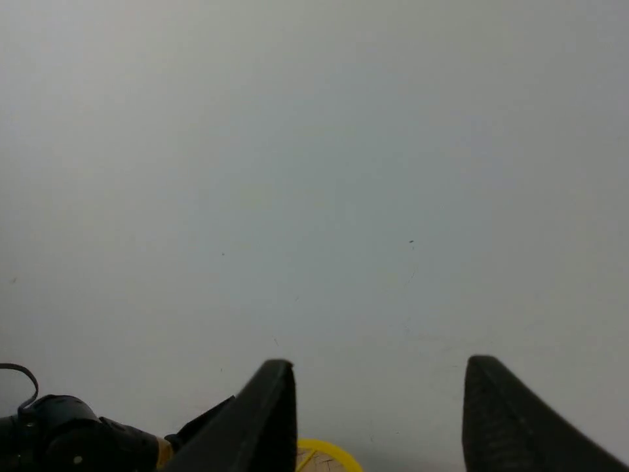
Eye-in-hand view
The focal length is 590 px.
**Question:** How far is it from point 242,189 over to point 477,413? Give it in centimetres.
**Answer:** 63.3 cm

**Question:** Kindly provide the distance between point 289,188 and point 196,381. Give it in centimetres.
**Answer:** 35.8 cm

**Question:** Depth to point 289,188, please. Give it in centimetres.
**Answer:** 69.2 cm

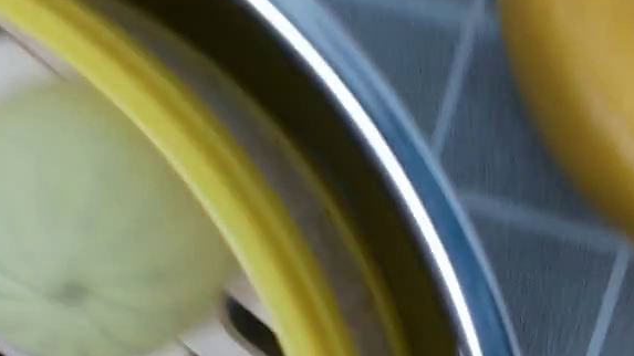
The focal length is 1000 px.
**Question:** How far is it from point 295,58 over to point 495,344? Give it in centimetres.
**Answer:** 5.4 cm

**Question:** Kindly provide the distance between point 124,10 and point 249,184. Give it in centimetres.
**Answer:** 3.6 cm

**Question:** Depth to point 188,25, please. Give it in centimetres.
**Answer:** 16.2 cm

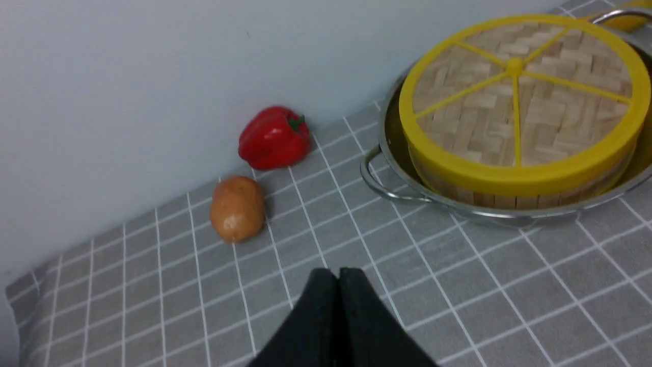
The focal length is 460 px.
**Question:** How far is it from point 132,45 over to point 77,236? Give it in centimetres.
**Answer:** 30.0 cm

**Question:** Kindly provide the distance between point 140,91 and point 491,179. Give it in centimetres.
**Answer:** 39.0 cm

**Question:** Depth to point 77,236, please. Give it in centimetres.
**Answer:** 63.9 cm

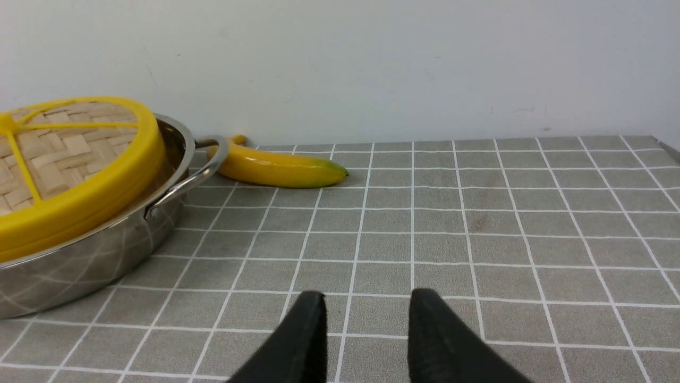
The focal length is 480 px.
**Question:** How far is it from point 567,128 over to point 292,360? Give it in centimetres.
**Answer:** 55.1 cm

**Question:** Kindly provide the distance between point 476,272 and point 428,116. Give it in centimetres.
**Answer:** 24.0 cm

**Question:** Depth to point 562,16, please. Give it in centimetres.
**Answer:** 48.6 cm

